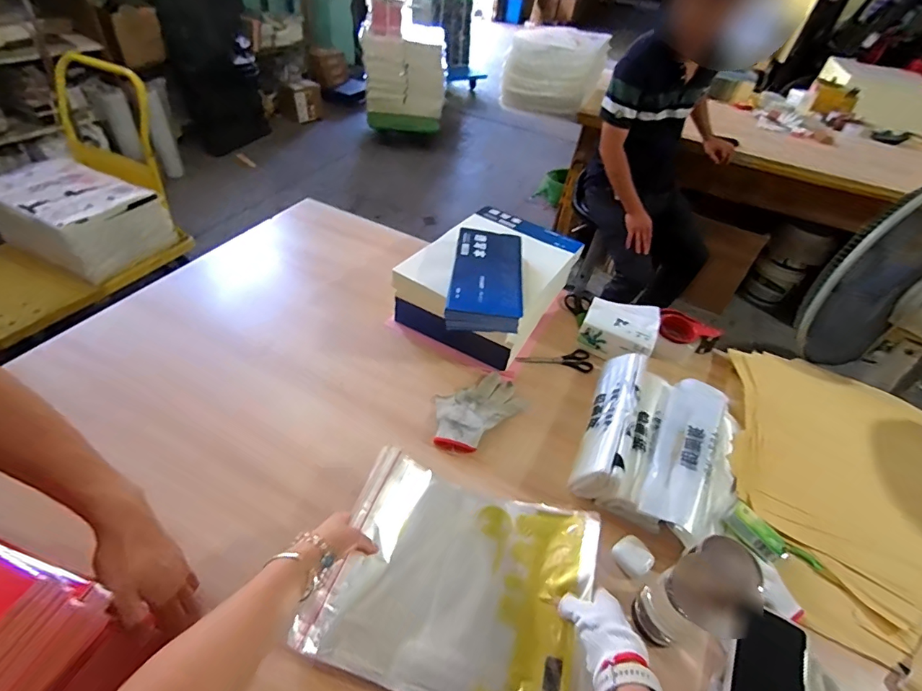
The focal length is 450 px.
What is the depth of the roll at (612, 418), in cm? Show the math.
Opposite edges: (634, 353), (590, 500)
Physical size across the view ≈ 26.4 cm
Apparent size = √((634 - 590)² + (500 - 353)²) = 153 px
Distance = focal length · physical size / apparent size = 450 · 26.4 / 153 = 77.6 cm
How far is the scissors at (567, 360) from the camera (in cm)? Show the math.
Opposite edges: (517, 357), (593, 370)
Physical size across the view ≈ 15.8 cm
Apparent size = √((593 - 517)² + (370 - 357)²) = 77 px
Distance = focal length · physical size / apparent size = 450 · 15.8 / 77 = 92.3 cm
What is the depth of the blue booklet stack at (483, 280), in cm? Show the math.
Opposite edges: (483, 231), (483, 332)
Physical size across the view ≈ 19.4 cm
Apparent size = 332 - 231 = 101 px
Distance = focal length · physical size / apparent size = 450 · 19.4 / 101 = 86.4 cm
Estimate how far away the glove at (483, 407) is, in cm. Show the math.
Opposite edges: (433, 441), (522, 402)
Physical size across the view ≈ 17.0 cm
Apparent size = √((522 - 433)² + (441 - 402)²) = 97 px
Distance = focal length · physical size / apparent size = 450 · 17.0 / 97 = 78.9 cm
